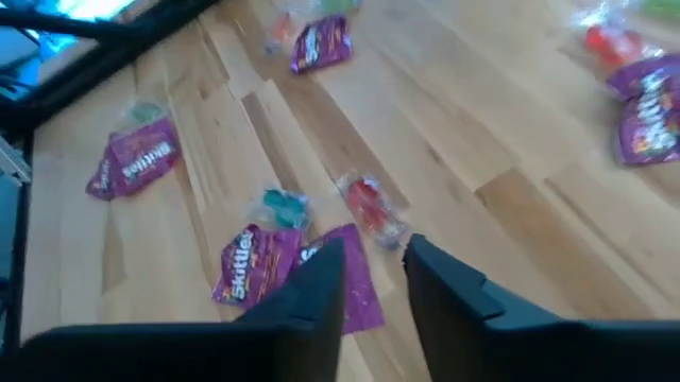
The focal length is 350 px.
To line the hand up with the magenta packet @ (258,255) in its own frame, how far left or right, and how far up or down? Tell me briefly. Go 0.084 m to the left and 0.098 m down.
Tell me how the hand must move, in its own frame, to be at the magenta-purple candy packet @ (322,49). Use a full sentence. It's 0.035 m to the left, 0.069 m up and 0.319 m forward.
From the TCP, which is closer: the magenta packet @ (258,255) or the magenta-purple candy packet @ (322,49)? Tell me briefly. The closer one is the magenta packet.
